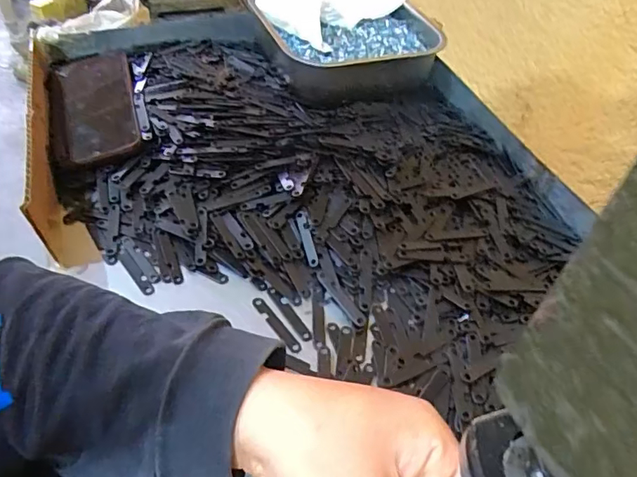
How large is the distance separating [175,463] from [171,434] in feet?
0.056

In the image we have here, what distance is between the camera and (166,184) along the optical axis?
16.85 inches

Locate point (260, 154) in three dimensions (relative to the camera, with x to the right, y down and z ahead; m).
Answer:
(-0.050, -0.073, 0.446)

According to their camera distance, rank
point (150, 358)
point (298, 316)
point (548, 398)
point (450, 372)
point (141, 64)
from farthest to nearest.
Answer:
point (141, 64) → point (298, 316) → point (450, 372) → point (150, 358) → point (548, 398)

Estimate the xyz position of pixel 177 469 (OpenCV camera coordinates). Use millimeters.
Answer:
(-66, 109, 242)

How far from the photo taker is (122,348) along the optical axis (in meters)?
0.245

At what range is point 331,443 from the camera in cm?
21.1

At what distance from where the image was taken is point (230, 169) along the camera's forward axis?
43.9cm

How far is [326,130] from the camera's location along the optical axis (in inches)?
18.38

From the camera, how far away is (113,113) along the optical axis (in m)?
0.477

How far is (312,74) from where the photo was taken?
494mm

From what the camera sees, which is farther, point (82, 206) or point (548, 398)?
point (82, 206)

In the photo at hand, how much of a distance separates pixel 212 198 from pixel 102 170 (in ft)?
0.327

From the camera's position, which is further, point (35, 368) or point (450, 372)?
point (450, 372)

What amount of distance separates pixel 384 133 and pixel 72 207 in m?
0.278

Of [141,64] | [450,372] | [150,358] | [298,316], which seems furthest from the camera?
[141,64]

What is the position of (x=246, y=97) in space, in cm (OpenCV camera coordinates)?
(-7.0, -13.7, 49.8)

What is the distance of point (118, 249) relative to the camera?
39.1 centimetres

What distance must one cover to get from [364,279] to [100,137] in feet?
0.878

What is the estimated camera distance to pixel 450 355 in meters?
0.339

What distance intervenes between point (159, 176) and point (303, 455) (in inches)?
11.57

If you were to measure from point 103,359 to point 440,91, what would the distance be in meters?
0.436
